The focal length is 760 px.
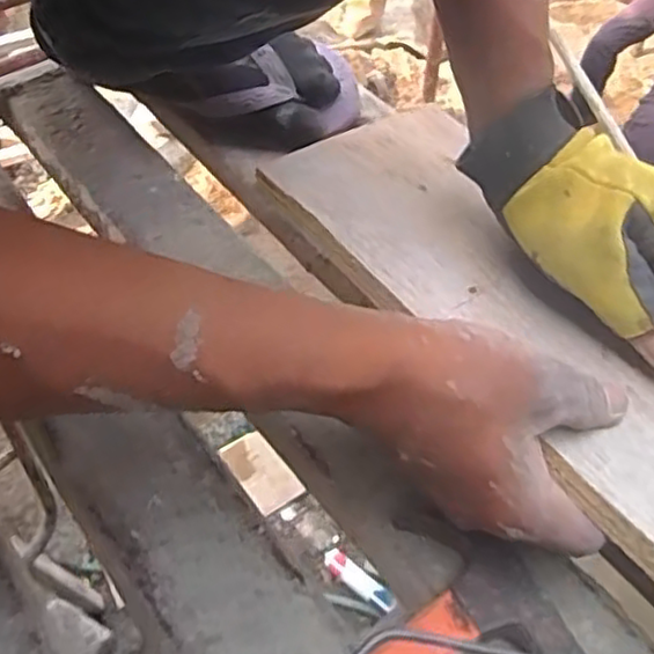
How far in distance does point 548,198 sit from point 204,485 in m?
0.23

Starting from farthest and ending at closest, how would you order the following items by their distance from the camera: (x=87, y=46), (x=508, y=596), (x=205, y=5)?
(x=87, y=46)
(x=508, y=596)
(x=205, y=5)

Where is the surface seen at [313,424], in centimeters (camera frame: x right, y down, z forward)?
(-0.7, 4.7, 42.5)

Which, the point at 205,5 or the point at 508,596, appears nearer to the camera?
the point at 205,5

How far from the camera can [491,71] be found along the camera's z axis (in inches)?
14.23

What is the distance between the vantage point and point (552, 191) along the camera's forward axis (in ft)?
1.15

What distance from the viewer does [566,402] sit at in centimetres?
32.5

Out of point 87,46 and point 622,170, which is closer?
point 622,170

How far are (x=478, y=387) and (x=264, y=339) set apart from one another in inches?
3.36

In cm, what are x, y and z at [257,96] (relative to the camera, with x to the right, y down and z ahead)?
(-5.2, -17.5, 54.4)

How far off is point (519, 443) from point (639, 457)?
0.230 feet

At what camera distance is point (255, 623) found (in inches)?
14.91

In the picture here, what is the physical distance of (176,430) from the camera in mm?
427

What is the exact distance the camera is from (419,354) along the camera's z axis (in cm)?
30.6

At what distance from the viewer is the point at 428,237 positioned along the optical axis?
41.3 cm

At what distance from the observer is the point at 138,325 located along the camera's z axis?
10.91 inches

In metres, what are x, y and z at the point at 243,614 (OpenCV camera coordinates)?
(-0.037, 0.124, 0.380)

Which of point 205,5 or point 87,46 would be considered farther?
point 87,46

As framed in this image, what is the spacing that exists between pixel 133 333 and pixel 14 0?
572 mm

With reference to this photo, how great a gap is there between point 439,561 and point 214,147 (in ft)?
1.07

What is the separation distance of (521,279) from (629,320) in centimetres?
6.7

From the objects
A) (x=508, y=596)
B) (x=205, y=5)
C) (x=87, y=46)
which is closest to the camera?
(x=205, y=5)

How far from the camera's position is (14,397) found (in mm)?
267
